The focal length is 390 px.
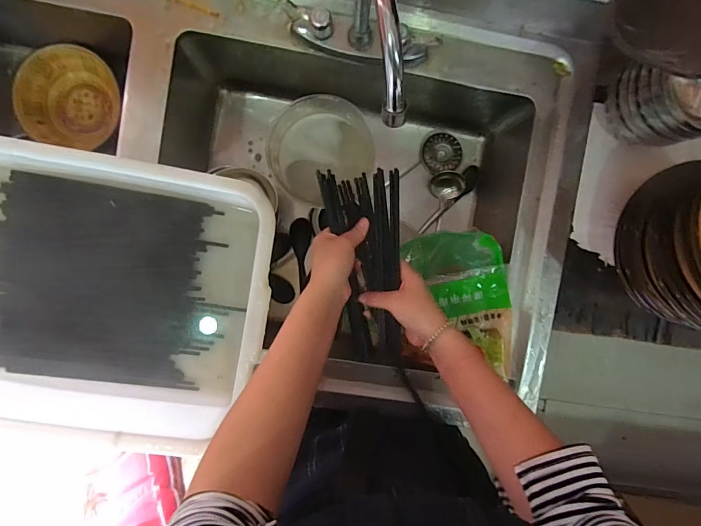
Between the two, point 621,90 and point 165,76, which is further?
point 165,76

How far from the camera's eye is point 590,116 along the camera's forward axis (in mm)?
525

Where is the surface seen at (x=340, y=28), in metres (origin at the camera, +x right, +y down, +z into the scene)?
(-0.011, -0.300, 0.505)

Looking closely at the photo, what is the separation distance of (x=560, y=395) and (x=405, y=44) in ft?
4.153

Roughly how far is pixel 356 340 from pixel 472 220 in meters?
0.335

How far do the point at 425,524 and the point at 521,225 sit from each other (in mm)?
411

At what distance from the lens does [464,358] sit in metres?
0.417

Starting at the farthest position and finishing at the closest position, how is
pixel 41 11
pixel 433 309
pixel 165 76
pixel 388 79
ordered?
pixel 41 11 → pixel 165 76 → pixel 433 309 → pixel 388 79

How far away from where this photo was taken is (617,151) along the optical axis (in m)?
0.529

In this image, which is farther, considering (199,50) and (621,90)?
(199,50)

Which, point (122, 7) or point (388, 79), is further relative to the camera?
point (122, 7)

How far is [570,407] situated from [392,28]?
1.405m

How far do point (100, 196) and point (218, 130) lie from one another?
0.253m

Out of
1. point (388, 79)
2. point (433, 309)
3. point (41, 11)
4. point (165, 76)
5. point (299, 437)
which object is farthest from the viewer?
point (41, 11)

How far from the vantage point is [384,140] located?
0.706 m

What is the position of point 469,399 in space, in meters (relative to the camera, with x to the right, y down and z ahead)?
(0.125, 0.143, 0.406)

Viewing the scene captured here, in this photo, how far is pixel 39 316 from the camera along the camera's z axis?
52.8 centimetres

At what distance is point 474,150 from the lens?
2.317 feet

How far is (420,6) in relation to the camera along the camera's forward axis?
51.3cm

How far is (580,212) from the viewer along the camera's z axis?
532 millimetres

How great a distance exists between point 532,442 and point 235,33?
59.5 cm

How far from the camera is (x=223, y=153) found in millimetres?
705

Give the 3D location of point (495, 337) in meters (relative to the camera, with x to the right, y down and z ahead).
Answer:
(0.196, 0.100, 0.518)
